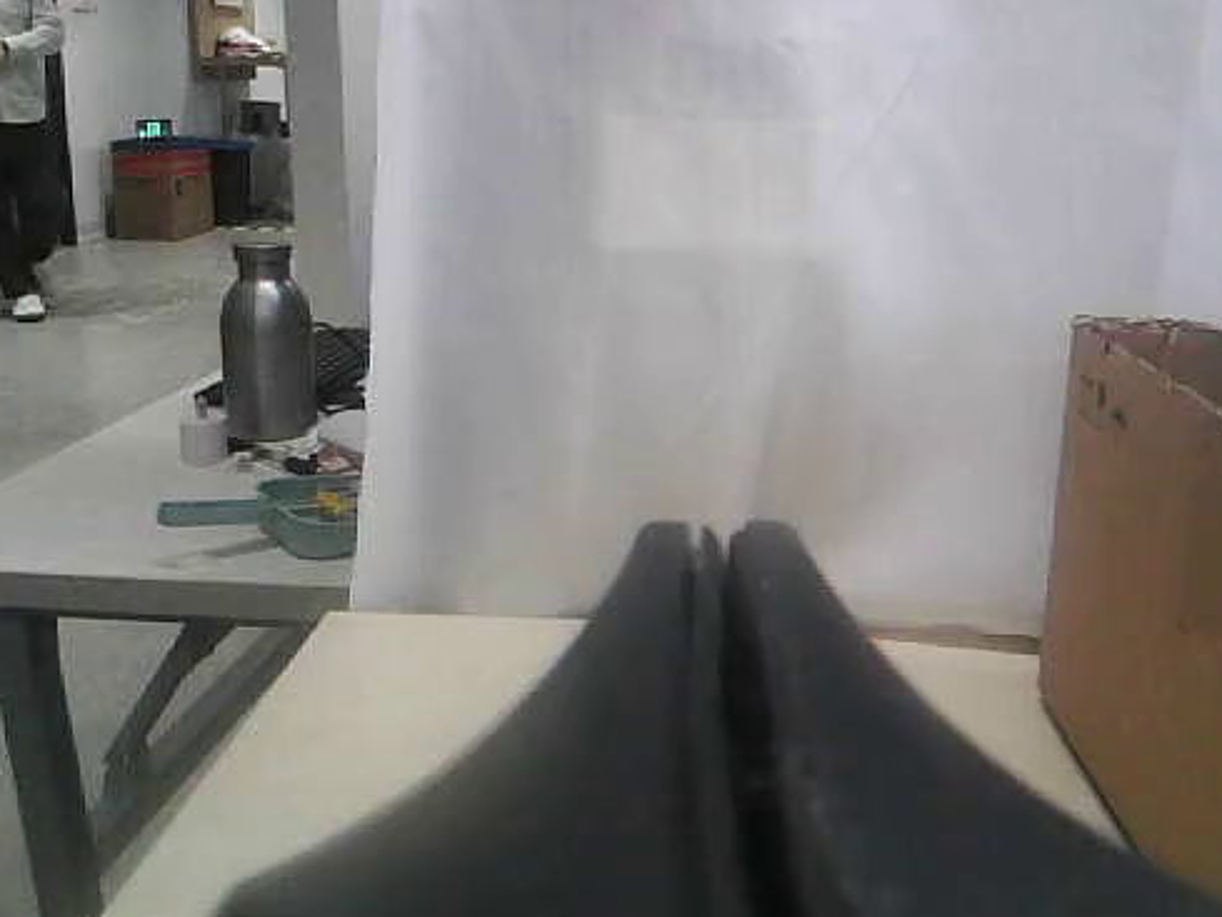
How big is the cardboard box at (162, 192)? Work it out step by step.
Real span ≈ 37.7 cm
Endpoints: (162, 151), (162, 238)
Span in the image = 238 − 151 = 87 px
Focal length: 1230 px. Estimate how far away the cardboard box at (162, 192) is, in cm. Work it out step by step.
Depth = focal length × real span ÷ span in the image = 1230 × 37.7 ÷ 87 = 533.0 cm
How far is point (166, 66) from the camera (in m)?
5.241
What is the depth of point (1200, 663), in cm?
45.7
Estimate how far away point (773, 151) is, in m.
0.633
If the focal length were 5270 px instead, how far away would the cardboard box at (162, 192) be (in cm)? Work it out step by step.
Depth = focal length × real span ÷ span in the image = 5270 × 37.7 ÷ 87 = 2283.7 cm
